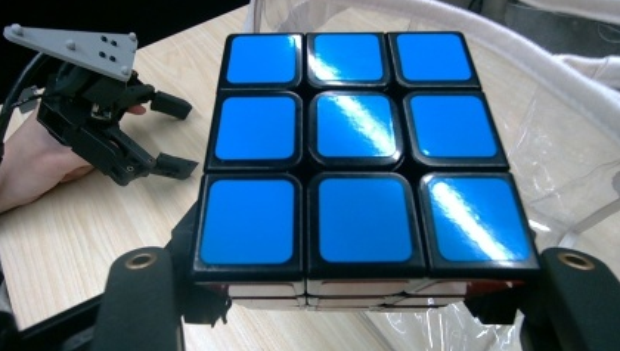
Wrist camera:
[request] What distance separates the point at <514, 129> from the camera?
[reply] 36.3 cm
[request] i need the depth for the point at <288, 258>
[reply] 6.1 cm
[request] Between the point at <210, 313> and the point at <251, 319>, which is nearer the lens?
[reply] The point at <210, 313>
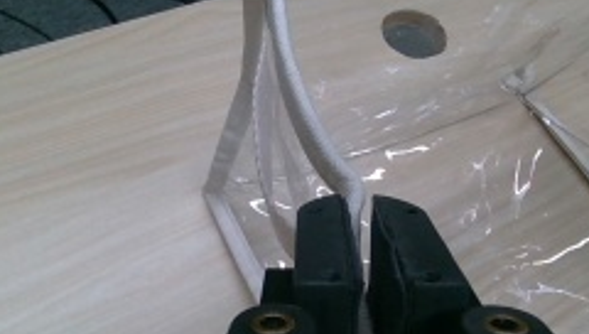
[request] What distance separates the point at <283, 234> from the camera?
[reply] 30.2 cm
[request] i need the depth for the point at <438, 38>
[reply] 41.3 cm
[request] Between the point at <386, 106> and the point at <146, 214>, which is nearer the lens?
[reply] The point at <146, 214>
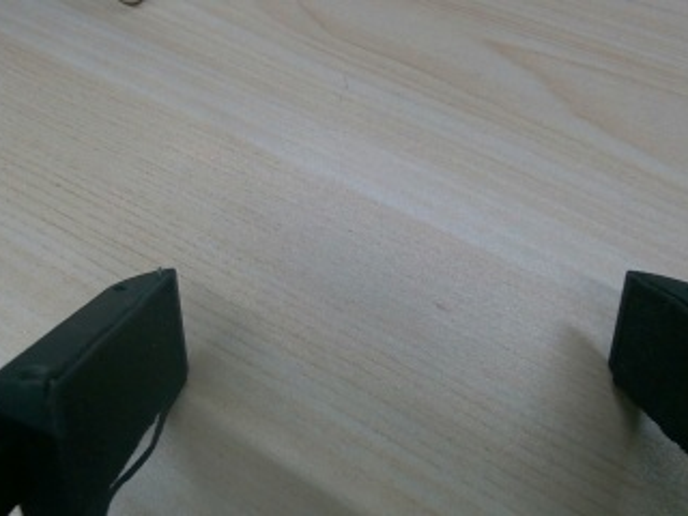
[request] What distance separates the point at <104, 149> from the camera?
[reply] 12.6 cm
[request] i need the depth for the point at <366, 35>
[reply] 14.5 cm
[request] Between the point at <536, 41> and the point at <123, 177>, which is nearer the lens?
[reply] The point at <123, 177>
